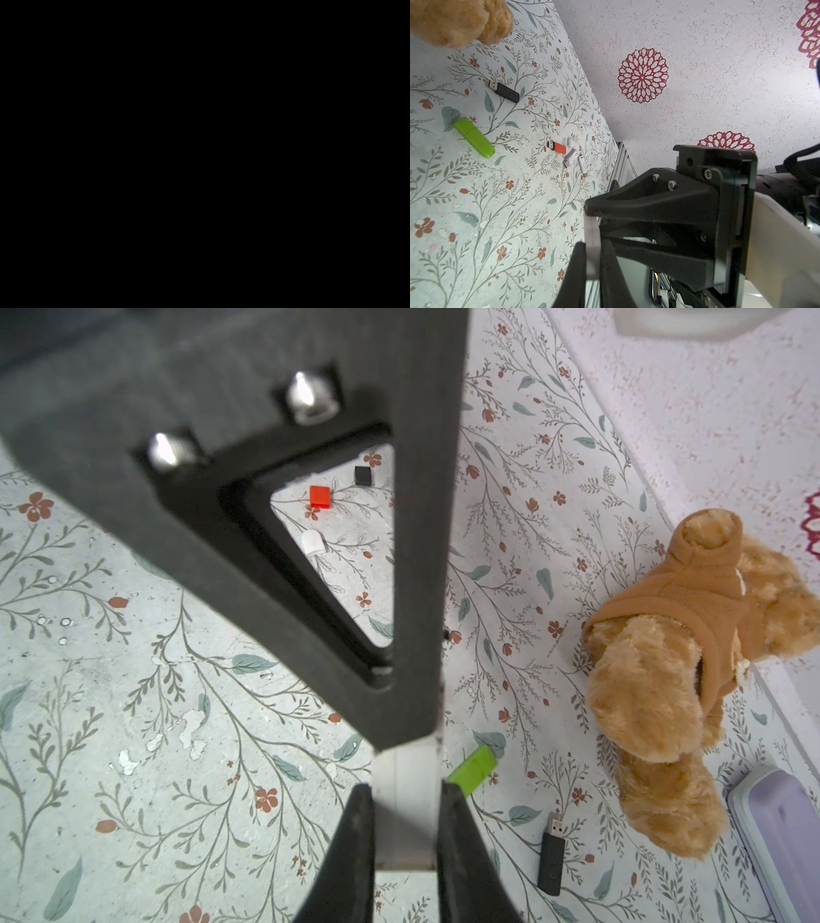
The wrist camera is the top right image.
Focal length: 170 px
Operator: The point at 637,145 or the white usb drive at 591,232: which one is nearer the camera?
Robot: The white usb drive at 591,232 is closer.
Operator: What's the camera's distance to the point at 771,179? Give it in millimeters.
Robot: It's about 164 mm away.
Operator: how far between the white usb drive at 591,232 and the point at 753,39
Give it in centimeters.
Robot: Around 69.8 cm, point to point.
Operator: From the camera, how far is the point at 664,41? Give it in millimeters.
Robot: Roughly 575 mm from the viewpoint.
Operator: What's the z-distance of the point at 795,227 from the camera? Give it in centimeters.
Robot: I'd say 9.9 cm.
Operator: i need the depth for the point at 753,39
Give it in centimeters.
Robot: 54.1 cm, roughly.
